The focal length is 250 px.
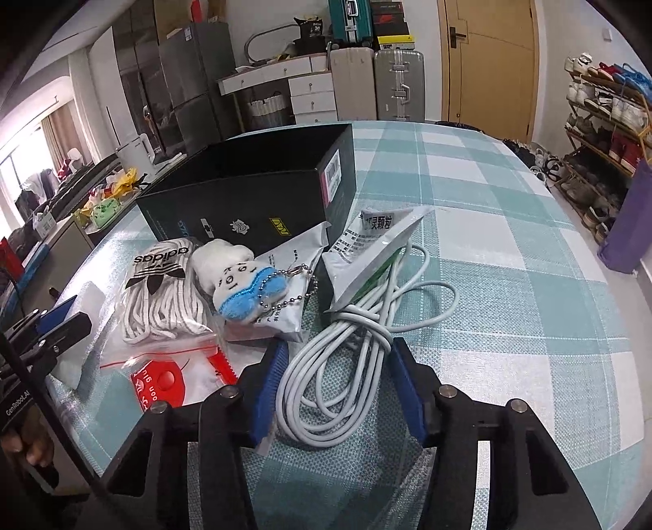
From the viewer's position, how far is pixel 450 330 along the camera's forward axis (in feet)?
0.438

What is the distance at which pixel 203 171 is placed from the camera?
235mm

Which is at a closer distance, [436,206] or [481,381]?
[481,381]

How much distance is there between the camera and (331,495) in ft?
0.270

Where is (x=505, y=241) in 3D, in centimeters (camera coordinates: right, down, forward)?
(14.5, -3.5, 17.9)

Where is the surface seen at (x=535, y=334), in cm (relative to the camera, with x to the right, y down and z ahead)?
(12.6, 3.3, 12.1)

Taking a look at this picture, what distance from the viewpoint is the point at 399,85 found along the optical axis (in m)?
1.274

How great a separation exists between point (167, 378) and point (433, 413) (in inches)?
5.03

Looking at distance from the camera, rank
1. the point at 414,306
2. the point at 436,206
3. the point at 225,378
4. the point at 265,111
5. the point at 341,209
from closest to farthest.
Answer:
the point at 225,378
the point at 414,306
the point at 341,209
the point at 436,206
the point at 265,111

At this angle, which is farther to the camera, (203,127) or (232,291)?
(203,127)

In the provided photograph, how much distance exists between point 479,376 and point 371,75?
1.886 metres

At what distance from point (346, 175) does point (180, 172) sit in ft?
0.564

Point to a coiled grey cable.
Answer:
(342,367)

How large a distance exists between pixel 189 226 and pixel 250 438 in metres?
0.174

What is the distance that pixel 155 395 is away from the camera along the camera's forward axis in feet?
0.314

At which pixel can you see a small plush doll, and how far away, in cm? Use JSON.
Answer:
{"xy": [236, 281], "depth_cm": 11.3}

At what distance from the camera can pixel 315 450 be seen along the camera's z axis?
98mm

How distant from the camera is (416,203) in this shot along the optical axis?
225 millimetres

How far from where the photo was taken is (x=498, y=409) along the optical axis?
65 millimetres
